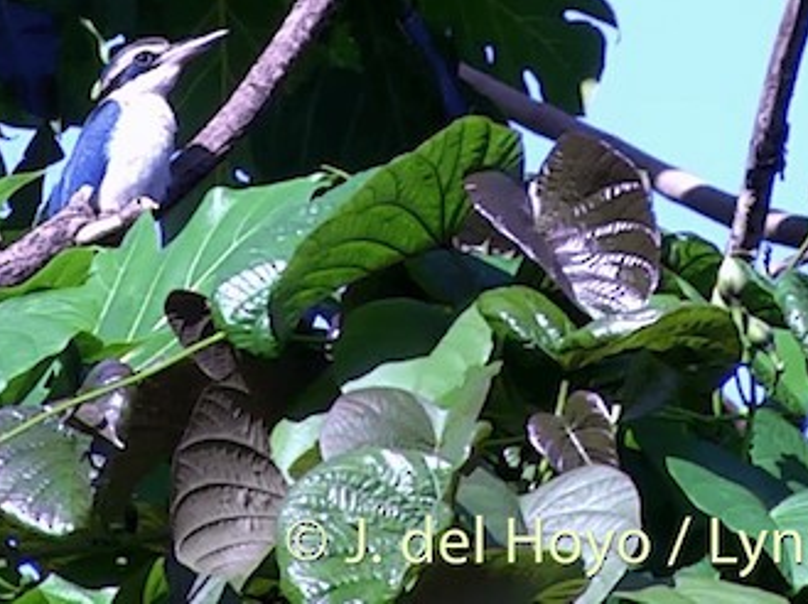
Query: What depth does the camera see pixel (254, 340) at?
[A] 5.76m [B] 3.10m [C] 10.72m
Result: [B]
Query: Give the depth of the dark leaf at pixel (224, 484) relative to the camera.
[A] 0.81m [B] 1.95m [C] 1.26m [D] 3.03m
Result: [D]
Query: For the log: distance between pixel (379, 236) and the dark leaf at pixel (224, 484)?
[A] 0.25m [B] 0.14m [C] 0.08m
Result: [A]
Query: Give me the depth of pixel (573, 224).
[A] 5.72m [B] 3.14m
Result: [B]
